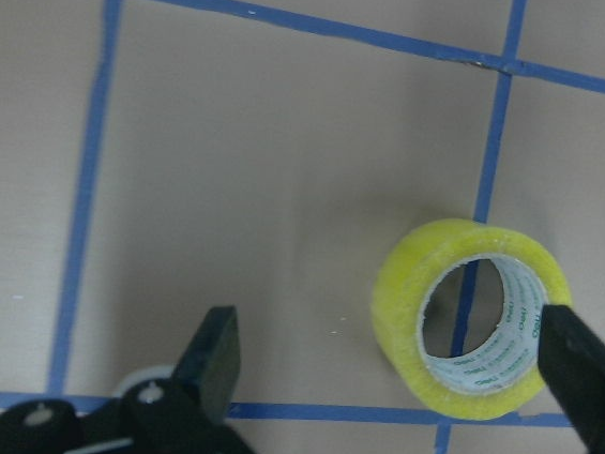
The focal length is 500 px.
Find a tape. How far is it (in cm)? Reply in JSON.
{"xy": [486, 382], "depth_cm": 27.0}
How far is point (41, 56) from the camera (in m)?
0.26
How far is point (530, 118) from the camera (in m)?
0.32
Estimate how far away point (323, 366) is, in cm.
28.6
